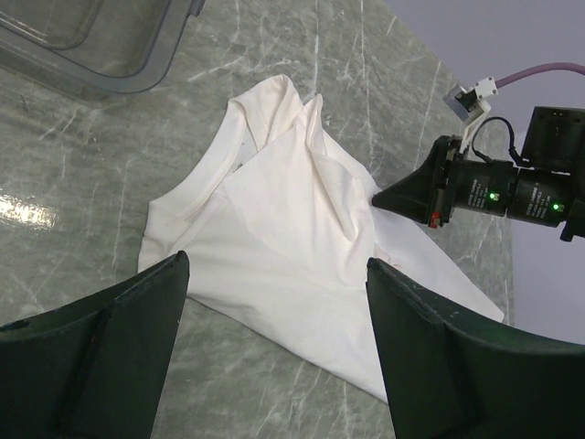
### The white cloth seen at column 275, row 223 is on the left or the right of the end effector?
Confirmed: left.

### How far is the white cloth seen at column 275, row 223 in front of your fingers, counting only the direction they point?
It's 6.7 in.

